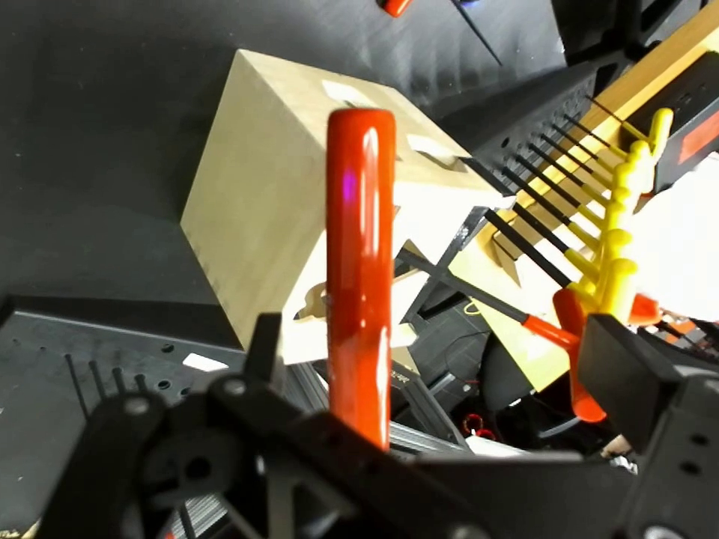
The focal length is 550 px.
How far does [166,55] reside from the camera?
0.317 m

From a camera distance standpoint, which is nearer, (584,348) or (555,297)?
(584,348)

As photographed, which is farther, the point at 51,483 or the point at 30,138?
the point at 51,483

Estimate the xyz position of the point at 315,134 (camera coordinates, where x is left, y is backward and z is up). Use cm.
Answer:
(2.3, -28.4, 7.0)

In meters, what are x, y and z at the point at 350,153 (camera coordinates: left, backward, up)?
(0.002, -0.147, 0.031)

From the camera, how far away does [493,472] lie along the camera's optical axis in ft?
0.308

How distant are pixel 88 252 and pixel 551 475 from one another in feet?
1.223

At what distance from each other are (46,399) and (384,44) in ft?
1.343

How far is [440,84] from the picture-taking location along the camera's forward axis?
45.4cm

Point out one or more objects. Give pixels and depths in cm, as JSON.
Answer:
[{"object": "orange-handled hex key", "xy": [361, 261], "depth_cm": 15.3}]

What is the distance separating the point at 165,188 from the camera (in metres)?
0.382

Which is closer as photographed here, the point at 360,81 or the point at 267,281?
the point at 267,281

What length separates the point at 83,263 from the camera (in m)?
0.391

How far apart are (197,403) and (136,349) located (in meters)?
0.357

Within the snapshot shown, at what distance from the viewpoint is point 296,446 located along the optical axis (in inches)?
3.48

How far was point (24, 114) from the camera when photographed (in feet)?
0.976

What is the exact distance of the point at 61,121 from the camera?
0.311m
